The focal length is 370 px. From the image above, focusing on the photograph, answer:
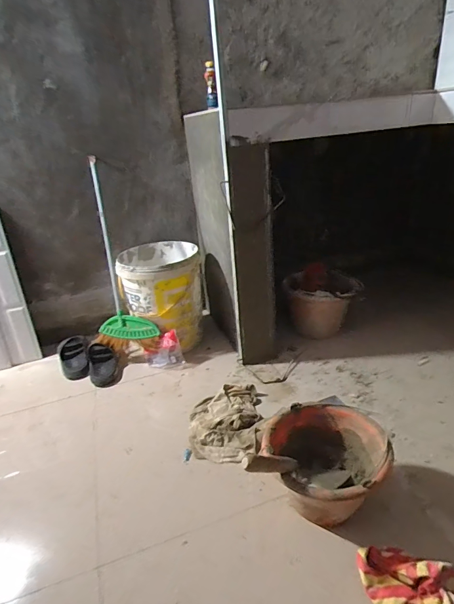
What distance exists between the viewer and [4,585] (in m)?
0.899

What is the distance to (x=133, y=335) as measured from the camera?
4.342ft

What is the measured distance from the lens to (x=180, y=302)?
131.7cm

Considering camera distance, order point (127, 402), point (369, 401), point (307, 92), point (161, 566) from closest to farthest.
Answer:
point (161, 566), point (369, 401), point (127, 402), point (307, 92)

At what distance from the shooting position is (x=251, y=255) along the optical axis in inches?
45.70

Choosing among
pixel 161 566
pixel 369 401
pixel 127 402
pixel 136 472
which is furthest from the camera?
pixel 127 402

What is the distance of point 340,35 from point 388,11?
21.7cm

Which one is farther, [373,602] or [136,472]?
[136,472]

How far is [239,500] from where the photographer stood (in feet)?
2.788

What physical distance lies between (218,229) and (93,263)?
1.630 feet

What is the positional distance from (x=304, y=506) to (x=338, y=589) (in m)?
0.141

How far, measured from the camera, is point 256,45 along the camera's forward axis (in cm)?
135.6

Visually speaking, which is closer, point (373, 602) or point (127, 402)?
point (373, 602)

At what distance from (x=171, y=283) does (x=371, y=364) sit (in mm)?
719

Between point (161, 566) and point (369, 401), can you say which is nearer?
point (161, 566)

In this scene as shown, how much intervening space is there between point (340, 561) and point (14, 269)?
4.066 feet

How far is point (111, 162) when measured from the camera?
4.459ft

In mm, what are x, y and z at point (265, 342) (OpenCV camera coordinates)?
(134, 141, 1305)

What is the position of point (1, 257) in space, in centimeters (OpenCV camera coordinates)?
(-71.2, -14.2, 118.1)

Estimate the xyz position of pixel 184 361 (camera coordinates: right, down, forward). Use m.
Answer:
(-0.147, 0.206, 1.300)

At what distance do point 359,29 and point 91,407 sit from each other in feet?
5.596

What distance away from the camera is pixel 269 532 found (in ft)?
2.576

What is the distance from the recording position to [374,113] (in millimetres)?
1217
